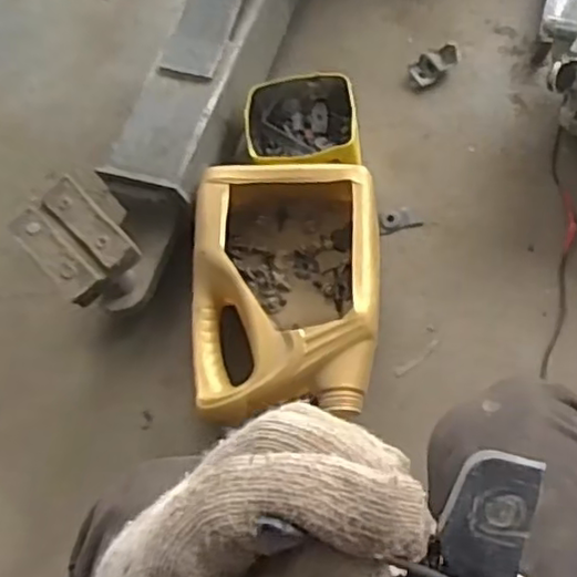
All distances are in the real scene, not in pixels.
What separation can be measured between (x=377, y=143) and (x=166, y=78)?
0.894ft

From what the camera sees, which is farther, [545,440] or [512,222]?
[512,222]

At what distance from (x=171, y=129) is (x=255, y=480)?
2.449 ft

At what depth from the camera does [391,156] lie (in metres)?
0.929

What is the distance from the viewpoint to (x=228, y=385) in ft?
2.604

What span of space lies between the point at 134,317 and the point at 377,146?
0.373m

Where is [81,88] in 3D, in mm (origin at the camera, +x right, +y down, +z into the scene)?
(-290, -288, 1080)

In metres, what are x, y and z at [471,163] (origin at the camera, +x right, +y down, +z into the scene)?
(0.235, -0.161, 0.895)

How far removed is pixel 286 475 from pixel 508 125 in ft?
2.736

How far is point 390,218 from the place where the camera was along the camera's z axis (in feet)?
2.948

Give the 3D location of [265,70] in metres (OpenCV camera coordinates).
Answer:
(-0.028, -0.292, 0.972)

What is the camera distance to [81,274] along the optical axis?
2.430 feet

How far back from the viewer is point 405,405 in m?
0.794

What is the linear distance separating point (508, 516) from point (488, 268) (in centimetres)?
64.9

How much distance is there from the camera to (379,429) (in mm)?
785

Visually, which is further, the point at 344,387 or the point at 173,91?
the point at 173,91

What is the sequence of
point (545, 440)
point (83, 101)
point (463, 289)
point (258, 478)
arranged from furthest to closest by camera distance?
point (83, 101) > point (463, 289) > point (545, 440) > point (258, 478)

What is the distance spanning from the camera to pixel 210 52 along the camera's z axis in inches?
35.19

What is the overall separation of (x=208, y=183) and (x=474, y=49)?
436 millimetres

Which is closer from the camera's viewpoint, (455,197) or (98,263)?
(98,263)

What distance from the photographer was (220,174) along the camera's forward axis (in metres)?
0.866

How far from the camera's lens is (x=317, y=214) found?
36.29 inches

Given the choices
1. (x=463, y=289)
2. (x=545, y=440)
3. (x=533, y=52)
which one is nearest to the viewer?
(x=545, y=440)
